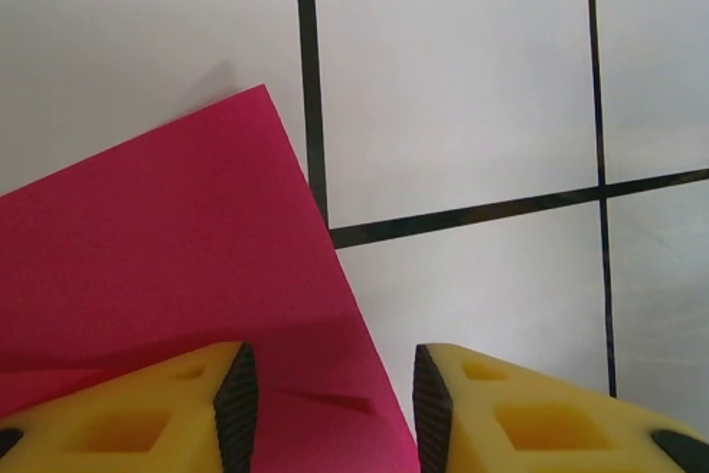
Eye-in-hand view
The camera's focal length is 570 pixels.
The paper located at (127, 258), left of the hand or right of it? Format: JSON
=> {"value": "left"}
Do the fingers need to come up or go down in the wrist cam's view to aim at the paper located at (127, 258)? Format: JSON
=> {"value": "up"}
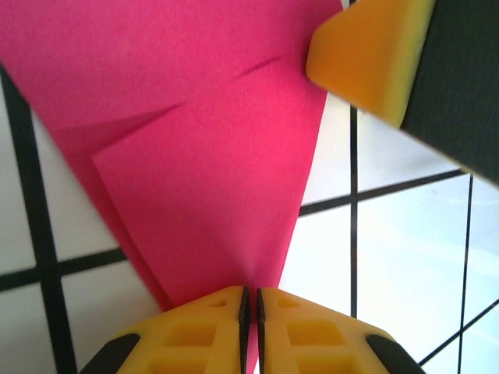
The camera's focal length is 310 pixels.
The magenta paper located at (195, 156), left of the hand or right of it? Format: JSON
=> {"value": "left"}
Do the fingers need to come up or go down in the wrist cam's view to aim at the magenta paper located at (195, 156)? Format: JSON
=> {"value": "up"}
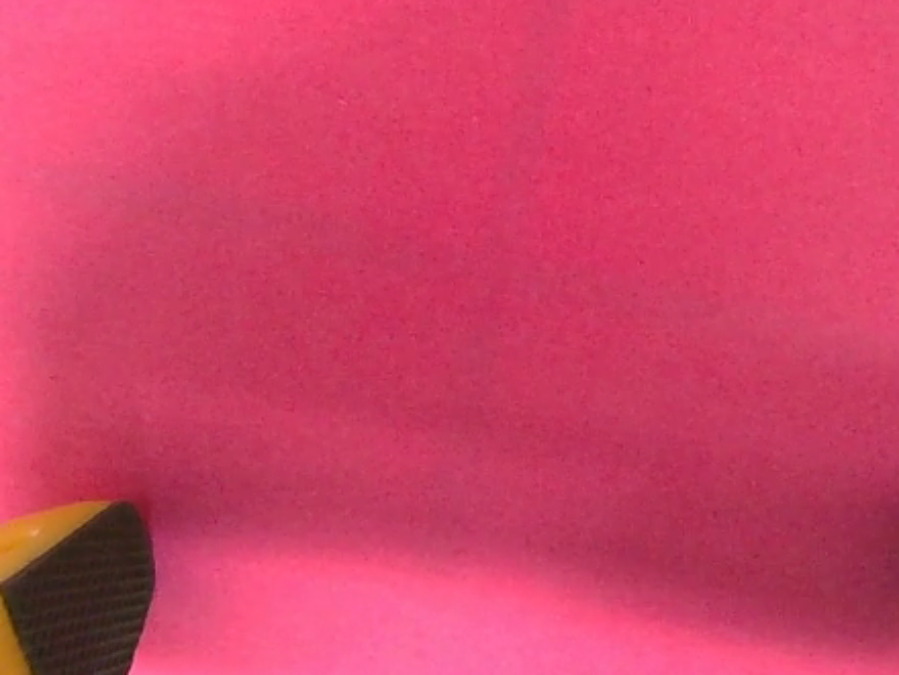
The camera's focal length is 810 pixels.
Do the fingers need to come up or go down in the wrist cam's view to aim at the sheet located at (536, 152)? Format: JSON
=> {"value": "up"}
